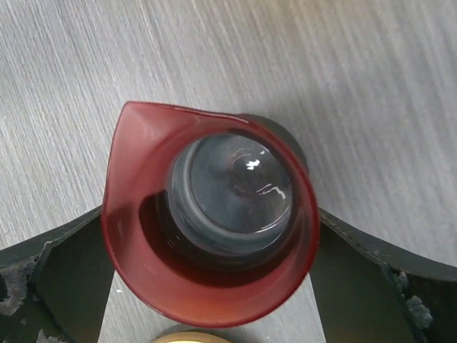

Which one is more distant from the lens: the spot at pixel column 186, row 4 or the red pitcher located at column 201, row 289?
the spot at pixel column 186, row 4

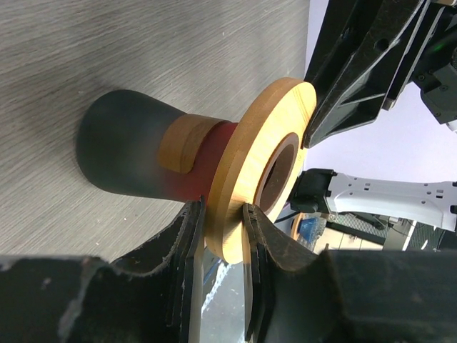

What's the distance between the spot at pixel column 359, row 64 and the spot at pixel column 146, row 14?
~180 mm

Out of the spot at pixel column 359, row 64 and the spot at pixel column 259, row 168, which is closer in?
the spot at pixel column 259, row 168

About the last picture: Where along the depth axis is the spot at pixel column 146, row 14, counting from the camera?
~240 mm

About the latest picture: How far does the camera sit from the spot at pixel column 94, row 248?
~254 mm

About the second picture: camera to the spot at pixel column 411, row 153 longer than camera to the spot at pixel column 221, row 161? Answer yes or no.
yes

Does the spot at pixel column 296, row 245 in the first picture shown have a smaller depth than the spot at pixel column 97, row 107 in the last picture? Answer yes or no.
yes

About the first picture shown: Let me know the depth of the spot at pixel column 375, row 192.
~218 mm

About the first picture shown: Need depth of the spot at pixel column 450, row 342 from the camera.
~60 mm

